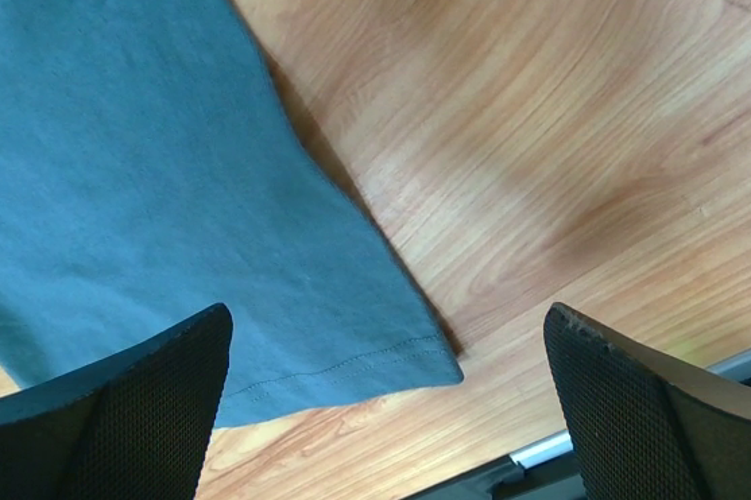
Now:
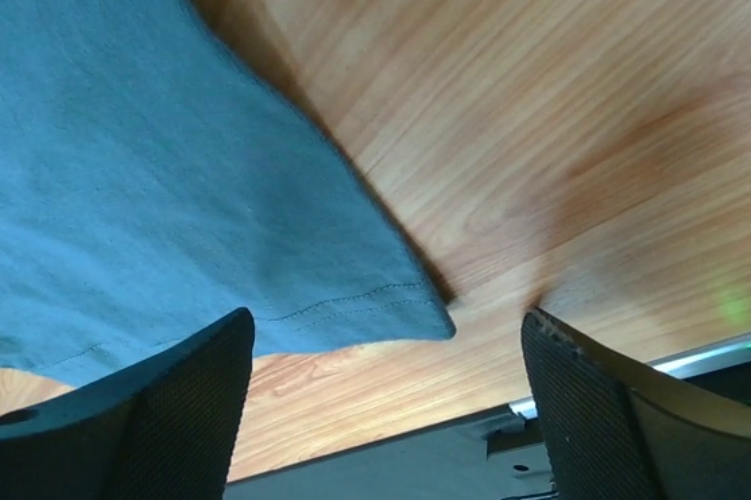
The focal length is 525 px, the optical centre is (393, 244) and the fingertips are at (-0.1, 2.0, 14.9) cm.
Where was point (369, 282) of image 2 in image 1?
[395, 337]
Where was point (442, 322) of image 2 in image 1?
[453, 369]
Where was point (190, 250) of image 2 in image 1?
[255, 313]
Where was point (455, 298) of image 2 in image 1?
[462, 351]
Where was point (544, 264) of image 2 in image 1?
[530, 319]
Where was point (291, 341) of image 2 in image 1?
[326, 394]
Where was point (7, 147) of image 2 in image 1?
[134, 231]
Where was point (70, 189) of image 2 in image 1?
[170, 264]
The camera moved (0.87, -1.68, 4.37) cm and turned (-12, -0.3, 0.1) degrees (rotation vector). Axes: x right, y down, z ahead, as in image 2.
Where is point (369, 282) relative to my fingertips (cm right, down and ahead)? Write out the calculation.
In image 1: (395, 337)
Lens distortion: small
With the camera's turn undone = (395, 337) rotated by (12, 0.3, -0.1) degrees = (398, 226)
Shift in y = 226 - 282 = -56 px
Pixels from centre = 226 - 244 = -18 px
Depth = (focal length * move down - pixels from centre * move ahead) / shift = (525 * (-1.68) - (-18) * 4.37) / (-56) = (-882 - (-78.66)) / (-56) = -803.34 / (-56) = 14.3 cm
Right of the camera = (x - centre x) * depth / focal length = (369 - 393) * 14.3 / 525 = -0.7 cm
Down from the camera = (y - centre y) * depth / focal length = (282 - 244) * 14.3 / 525 = 1.0 cm
From the fingertips = (right, down, depth) - fingertips = (-0.7, 1.0, 14.3) - (-0.1, 2.0, 14.9) = (-0.6, -1.0, -0.6) cm
Between the fingers? maybe
